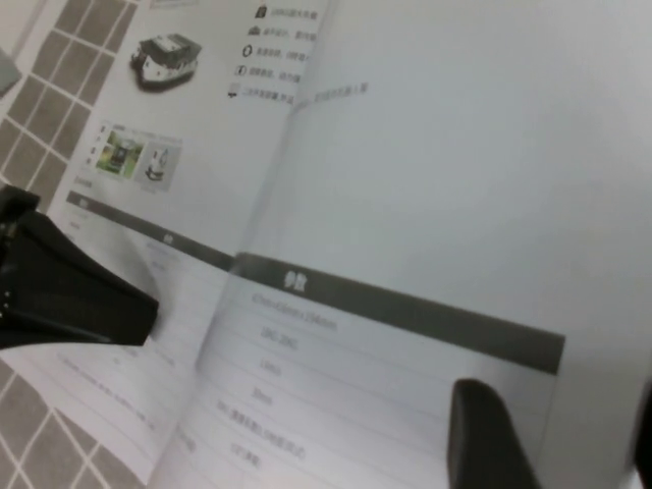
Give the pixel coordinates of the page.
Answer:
[408, 255]

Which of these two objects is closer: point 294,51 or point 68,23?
point 294,51

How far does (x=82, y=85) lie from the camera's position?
415mm

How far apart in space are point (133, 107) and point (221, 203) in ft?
0.37

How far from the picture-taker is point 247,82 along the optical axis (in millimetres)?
318

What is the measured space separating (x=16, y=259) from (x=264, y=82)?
0.14 m

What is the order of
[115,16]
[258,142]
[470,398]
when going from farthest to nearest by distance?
1. [115,16]
2. [258,142]
3. [470,398]

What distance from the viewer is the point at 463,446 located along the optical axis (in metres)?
0.09

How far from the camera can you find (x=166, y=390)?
29.1 centimetres

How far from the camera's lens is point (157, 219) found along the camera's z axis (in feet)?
1.08

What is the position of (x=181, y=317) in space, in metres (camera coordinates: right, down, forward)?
(-0.068, 0.029, 0.298)

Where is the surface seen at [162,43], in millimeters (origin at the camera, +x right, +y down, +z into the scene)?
(-97, -128, 372)

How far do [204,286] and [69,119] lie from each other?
0.627ft

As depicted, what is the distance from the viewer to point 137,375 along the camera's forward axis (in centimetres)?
30.4

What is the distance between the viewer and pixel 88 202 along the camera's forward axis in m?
0.37

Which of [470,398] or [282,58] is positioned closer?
[470,398]

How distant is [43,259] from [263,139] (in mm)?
113

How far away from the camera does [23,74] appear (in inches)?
18.37
